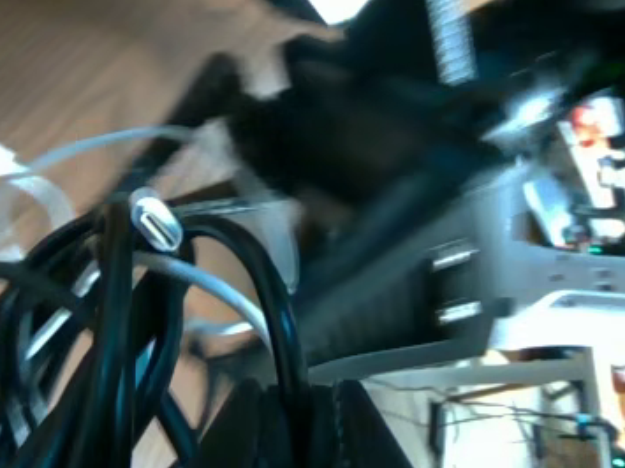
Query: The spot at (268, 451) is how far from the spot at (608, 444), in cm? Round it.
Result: 151 centimeters
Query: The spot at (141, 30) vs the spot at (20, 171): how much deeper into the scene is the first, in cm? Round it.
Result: 10 centimeters
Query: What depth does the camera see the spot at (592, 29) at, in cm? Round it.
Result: 19 centimeters
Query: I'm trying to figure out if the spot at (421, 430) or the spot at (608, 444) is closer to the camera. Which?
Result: The spot at (608, 444)
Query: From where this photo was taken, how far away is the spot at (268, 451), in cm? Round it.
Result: 7 centimeters
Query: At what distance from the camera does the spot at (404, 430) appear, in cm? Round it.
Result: 232 centimeters
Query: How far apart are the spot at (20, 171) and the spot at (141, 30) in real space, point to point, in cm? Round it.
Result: 15 centimeters
